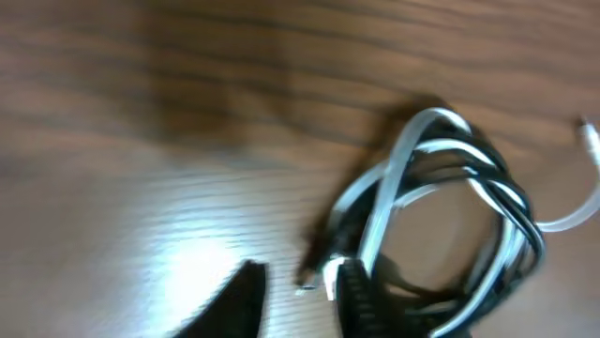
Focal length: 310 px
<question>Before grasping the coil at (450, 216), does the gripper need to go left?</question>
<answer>No.</answer>
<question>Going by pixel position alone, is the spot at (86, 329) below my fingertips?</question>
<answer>Yes.</answer>
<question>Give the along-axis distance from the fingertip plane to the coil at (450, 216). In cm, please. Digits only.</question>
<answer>8.4</answer>
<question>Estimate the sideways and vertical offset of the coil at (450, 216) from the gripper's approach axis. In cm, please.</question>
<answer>9.1 to the right / 3.5 down</answer>
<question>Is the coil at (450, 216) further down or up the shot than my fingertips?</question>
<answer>Up.</answer>
